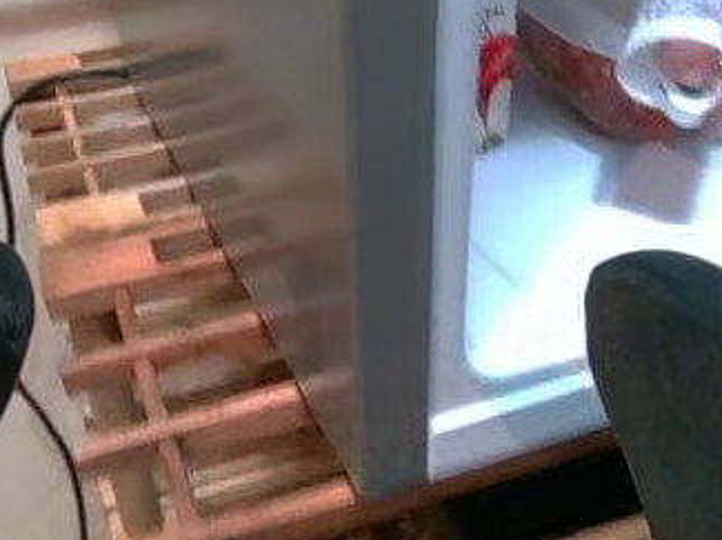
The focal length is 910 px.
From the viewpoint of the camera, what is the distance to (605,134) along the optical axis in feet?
1.240

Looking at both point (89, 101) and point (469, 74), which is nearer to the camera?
point (469, 74)

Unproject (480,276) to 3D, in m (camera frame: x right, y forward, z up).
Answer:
(0.038, 0.305, -0.002)

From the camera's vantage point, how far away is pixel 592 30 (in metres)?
0.360

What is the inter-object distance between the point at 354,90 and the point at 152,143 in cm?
30.6

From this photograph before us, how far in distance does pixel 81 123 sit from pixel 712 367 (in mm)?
486

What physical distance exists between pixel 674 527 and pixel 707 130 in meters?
0.320

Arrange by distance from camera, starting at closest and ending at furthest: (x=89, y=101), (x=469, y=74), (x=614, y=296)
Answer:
(x=614, y=296)
(x=469, y=74)
(x=89, y=101)

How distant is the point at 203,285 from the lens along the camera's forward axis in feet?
1.287

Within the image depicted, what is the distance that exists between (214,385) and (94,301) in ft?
0.224

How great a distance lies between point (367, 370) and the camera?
0.879ft

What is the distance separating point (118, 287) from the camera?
1.250ft

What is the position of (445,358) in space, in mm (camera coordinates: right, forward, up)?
(24, 281, -27)

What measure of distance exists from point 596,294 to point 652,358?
0.013 m

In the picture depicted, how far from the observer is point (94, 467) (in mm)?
305

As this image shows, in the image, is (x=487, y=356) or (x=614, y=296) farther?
(x=487, y=356)

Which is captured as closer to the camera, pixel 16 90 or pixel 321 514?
pixel 321 514

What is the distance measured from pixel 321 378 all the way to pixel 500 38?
0.508 ft

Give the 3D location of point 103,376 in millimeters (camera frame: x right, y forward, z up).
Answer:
(-99, 342, -42)

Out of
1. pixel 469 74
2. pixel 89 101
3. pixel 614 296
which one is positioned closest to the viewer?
pixel 614 296

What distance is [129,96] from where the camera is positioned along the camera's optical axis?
1.795ft

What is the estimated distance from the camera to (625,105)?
37.1 centimetres

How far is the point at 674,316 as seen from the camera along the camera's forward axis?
89 millimetres
